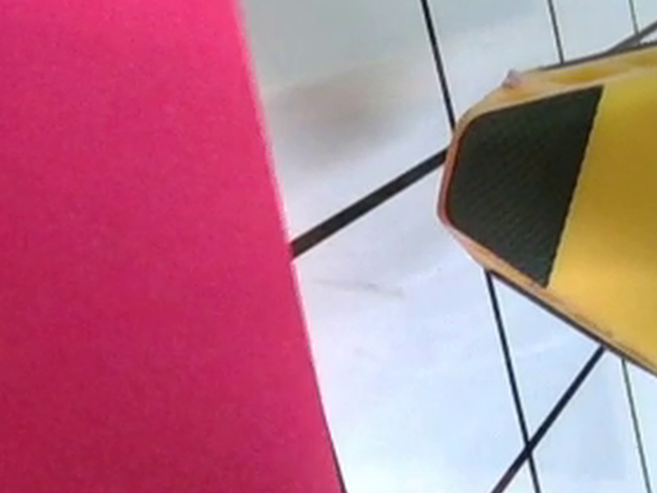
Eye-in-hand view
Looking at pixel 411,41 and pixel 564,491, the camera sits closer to pixel 411,41.
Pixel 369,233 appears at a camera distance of 9.4 in.
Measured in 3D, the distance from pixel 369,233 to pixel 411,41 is 2.4 in.
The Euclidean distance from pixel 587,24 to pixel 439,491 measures 8.6 in.
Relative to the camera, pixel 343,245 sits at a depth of 9.0 in.
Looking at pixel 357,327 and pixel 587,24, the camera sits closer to pixel 357,327.
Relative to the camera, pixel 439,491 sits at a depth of 10.2 in.
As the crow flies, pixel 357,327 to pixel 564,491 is 5.5 in.
